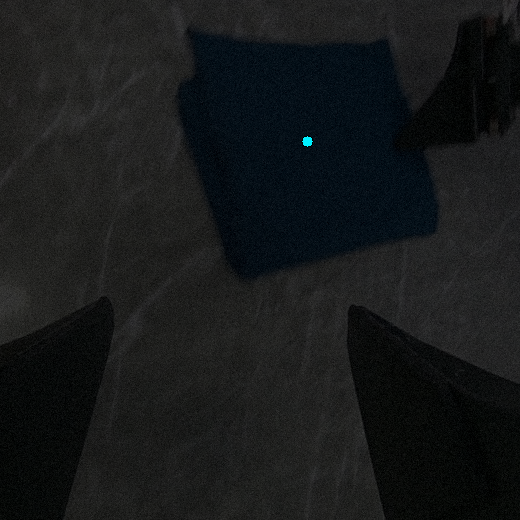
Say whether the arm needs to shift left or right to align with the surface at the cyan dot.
right
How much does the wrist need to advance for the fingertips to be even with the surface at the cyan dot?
266 millimetres
